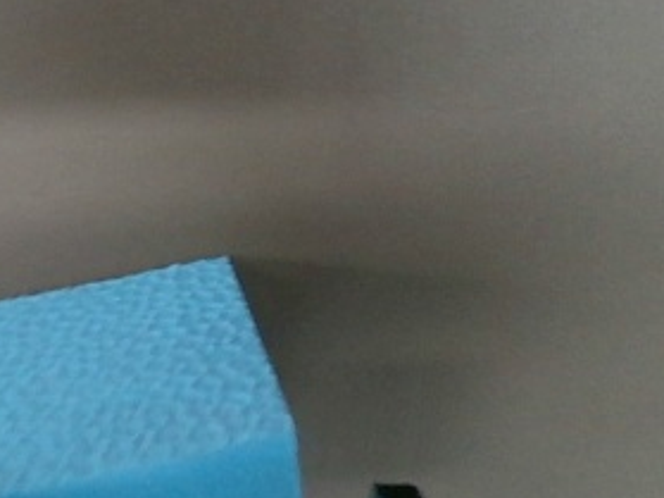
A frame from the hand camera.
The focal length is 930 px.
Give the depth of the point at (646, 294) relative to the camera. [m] I'd estimate 0.208 m.
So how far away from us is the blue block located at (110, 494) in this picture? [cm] It's 12.8 cm away.
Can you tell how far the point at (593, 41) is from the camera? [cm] 18.0 cm from the camera.
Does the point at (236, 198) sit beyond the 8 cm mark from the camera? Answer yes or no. yes
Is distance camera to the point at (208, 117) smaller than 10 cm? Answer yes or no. no
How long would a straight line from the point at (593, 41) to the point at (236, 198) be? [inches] approx 2.9 in
